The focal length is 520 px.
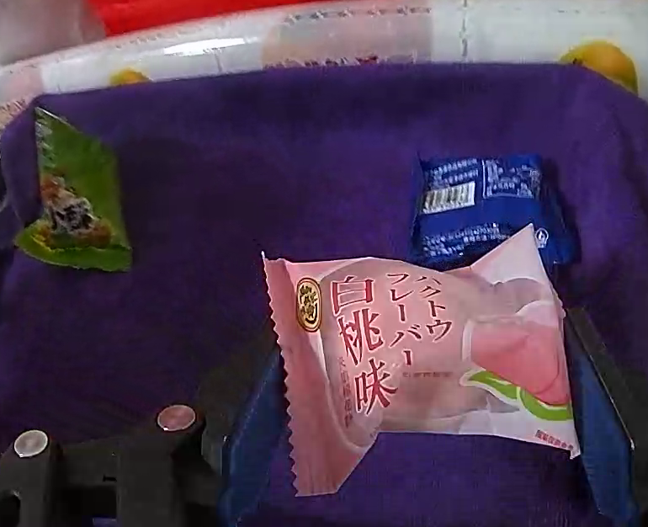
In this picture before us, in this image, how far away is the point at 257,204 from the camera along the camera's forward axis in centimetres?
23.7

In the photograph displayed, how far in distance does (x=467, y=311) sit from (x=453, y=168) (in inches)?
4.92

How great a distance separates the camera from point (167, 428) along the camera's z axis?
0.081 m

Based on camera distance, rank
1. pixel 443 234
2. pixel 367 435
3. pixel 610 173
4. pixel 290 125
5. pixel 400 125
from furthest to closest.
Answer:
pixel 290 125, pixel 400 125, pixel 443 234, pixel 610 173, pixel 367 435

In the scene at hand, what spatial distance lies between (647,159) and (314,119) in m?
0.152

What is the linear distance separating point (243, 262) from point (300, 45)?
0.103m

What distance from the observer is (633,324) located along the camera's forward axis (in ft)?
0.437

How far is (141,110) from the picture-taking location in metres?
0.267

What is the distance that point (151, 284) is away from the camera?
23.1cm

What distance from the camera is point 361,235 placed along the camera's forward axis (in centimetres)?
21.2

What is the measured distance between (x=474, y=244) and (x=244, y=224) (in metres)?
0.104

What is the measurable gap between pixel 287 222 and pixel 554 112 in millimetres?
123

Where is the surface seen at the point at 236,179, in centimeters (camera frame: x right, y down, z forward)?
(-4.3, -3.9, 24.8)

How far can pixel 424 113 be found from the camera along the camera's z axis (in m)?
0.219

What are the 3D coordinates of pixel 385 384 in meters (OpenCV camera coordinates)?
(0.010, 0.022, 0.091)

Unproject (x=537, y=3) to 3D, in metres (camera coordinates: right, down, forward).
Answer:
(0.093, -0.116, 0.197)

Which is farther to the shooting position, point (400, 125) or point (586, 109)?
point (400, 125)

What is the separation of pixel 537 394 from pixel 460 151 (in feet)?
0.470

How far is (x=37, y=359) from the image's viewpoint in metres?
0.227

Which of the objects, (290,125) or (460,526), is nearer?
(460,526)

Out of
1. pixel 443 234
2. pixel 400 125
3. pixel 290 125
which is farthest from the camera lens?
pixel 290 125

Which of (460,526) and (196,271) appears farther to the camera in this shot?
(196,271)

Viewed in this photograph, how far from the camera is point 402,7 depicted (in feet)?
0.701
